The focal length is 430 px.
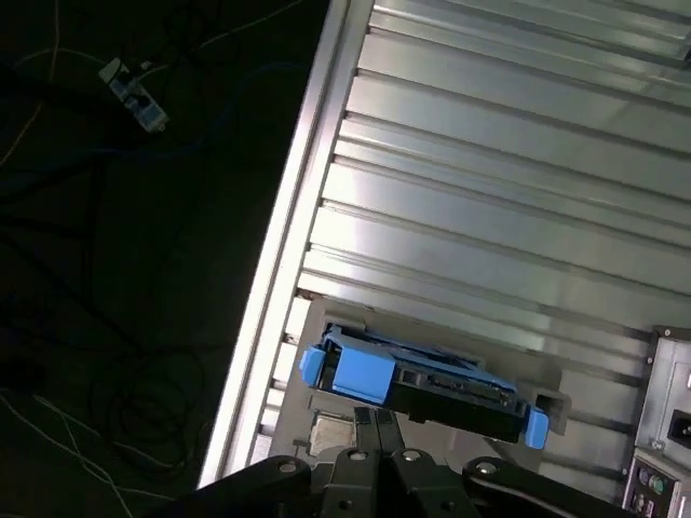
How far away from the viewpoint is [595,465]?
355 mm

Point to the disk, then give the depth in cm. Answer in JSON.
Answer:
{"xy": [431, 380], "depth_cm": 20.7}

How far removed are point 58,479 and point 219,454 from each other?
1174 mm

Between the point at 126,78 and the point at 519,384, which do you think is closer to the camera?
the point at 519,384

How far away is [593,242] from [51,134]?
1.394m

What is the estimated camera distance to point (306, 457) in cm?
33.9

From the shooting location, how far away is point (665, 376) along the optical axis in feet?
1.133

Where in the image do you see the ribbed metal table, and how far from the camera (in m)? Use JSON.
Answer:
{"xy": [518, 162], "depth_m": 0.368}

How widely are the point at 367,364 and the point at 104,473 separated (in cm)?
131.7

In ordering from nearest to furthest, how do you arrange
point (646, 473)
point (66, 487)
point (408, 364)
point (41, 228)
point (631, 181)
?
point (408, 364) → point (646, 473) → point (631, 181) → point (41, 228) → point (66, 487)

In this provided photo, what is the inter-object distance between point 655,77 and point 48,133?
1.415 metres

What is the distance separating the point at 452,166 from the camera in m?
0.368

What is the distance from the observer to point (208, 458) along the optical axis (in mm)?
358

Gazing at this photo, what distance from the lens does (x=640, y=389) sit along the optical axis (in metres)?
0.356

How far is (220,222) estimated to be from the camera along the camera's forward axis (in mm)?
1203

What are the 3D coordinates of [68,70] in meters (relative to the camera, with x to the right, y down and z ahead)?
(-0.797, -0.558, 1.214)

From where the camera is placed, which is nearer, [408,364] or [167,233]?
[408,364]

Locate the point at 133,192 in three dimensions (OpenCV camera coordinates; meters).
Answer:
(-0.602, -0.204, 1.203)

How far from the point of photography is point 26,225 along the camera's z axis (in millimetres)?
995

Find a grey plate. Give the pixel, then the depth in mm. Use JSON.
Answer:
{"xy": [320, 318], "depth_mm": 351}
